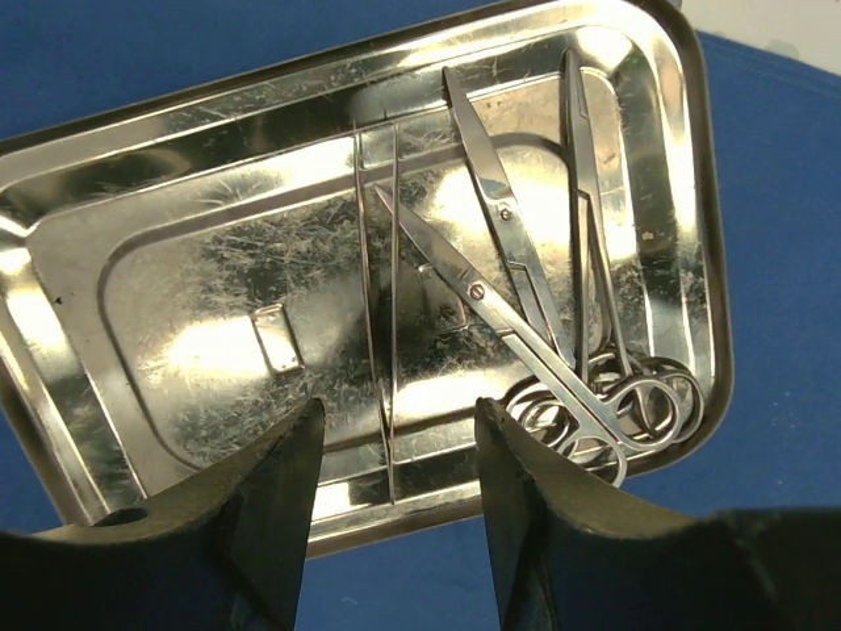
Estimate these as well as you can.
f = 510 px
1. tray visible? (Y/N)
Y.
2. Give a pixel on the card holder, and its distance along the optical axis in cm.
I can't tell, because I don't see any card holder.
